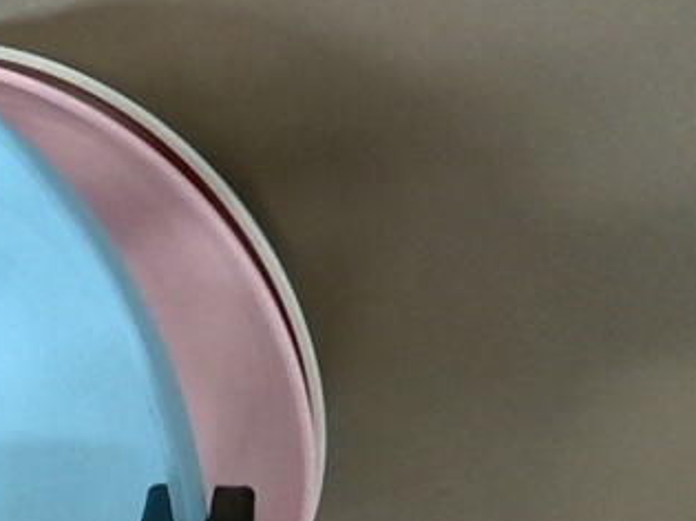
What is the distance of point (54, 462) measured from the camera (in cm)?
18.4

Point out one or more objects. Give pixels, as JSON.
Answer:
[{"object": "pink plate", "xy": [235, 354]}]

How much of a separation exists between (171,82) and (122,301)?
0.09 m

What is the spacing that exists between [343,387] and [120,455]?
0.252 ft

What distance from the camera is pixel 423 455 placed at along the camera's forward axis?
0.793ft

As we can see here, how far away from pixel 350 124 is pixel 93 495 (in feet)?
0.35

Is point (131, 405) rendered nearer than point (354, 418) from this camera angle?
Yes

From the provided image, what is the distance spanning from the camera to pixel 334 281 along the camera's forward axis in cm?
22.8

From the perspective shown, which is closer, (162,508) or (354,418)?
(162,508)

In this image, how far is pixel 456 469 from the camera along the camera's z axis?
9.52 inches

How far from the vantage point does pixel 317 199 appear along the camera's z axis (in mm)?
223

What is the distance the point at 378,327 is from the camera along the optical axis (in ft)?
0.76

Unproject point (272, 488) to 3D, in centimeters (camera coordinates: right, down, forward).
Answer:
(-1.8, 5.4, 20.3)

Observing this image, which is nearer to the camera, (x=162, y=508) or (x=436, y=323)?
(x=162, y=508)

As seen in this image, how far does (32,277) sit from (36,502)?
53 mm

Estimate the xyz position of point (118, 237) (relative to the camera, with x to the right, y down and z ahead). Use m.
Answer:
(-0.053, -0.005, 0.193)

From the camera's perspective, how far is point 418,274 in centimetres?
22.6

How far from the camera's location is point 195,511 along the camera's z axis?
0.463 feet
